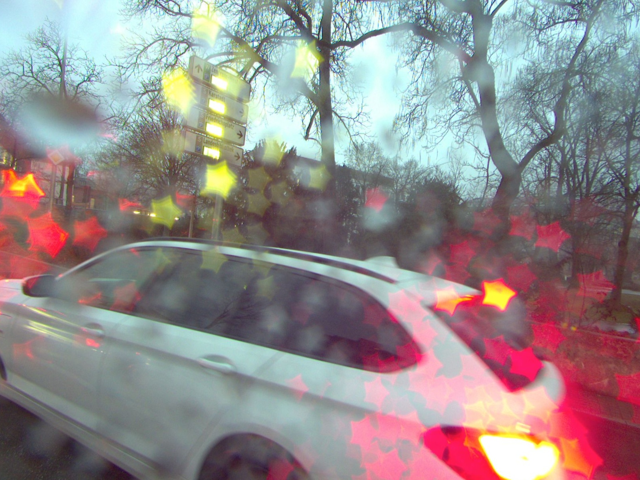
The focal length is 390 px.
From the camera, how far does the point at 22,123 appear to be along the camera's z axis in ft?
43.5

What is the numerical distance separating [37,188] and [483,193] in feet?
47.7

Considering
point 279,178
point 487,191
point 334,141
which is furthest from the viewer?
point 279,178

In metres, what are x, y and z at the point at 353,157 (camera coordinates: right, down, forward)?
(0.16, -0.38, 1.90)

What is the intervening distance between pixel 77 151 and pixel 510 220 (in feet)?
46.8

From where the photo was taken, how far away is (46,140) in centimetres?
1372

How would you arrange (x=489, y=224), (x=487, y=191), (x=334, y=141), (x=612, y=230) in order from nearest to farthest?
(x=334, y=141) < (x=489, y=224) < (x=487, y=191) < (x=612, y=230)

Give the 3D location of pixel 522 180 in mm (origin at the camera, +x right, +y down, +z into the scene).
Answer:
(6033, -1714, 11843)

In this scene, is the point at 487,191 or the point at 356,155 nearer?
the point at 356,155

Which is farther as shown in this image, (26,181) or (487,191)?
(26,181)

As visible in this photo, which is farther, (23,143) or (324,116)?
(23,143)

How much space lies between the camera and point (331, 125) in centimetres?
181

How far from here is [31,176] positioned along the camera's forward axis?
13586mm

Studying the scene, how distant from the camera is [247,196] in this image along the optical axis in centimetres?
3149

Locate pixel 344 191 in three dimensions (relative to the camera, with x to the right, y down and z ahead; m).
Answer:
(2.53, -4.72, 40.52)

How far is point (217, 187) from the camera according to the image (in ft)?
105

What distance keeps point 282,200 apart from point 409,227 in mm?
26548

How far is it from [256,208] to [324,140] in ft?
105

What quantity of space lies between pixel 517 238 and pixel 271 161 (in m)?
26.0

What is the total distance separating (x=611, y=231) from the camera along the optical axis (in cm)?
2728

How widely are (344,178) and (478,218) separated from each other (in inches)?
1334

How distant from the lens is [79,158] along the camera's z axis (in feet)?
46.9

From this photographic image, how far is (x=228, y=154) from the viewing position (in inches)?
405
